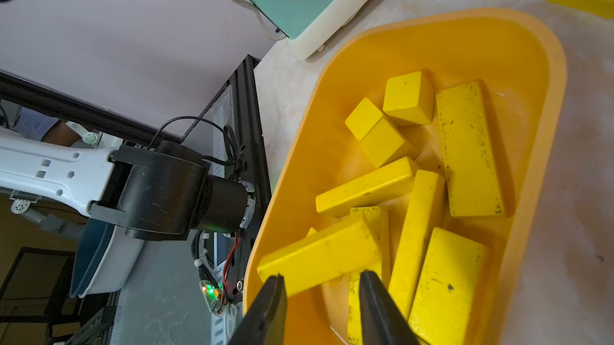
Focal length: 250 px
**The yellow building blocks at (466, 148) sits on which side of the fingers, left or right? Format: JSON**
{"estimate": "right"}

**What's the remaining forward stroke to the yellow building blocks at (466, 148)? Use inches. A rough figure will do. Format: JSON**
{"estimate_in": 4}

